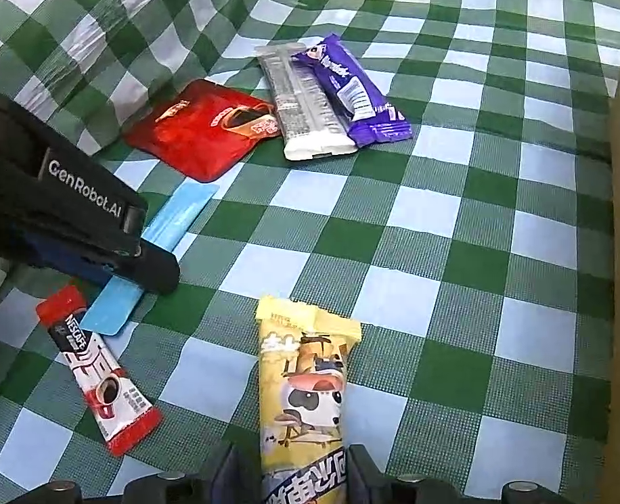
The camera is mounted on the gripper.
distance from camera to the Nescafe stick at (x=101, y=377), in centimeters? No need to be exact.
19 cm
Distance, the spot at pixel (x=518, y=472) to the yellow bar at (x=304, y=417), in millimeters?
82 mm
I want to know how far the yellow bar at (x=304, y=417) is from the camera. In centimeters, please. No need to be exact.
13 cm
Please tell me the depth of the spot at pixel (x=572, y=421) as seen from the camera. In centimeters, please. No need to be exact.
16 cm
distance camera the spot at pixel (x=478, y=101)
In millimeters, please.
301 mm
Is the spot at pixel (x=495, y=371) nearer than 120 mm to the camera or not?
nope
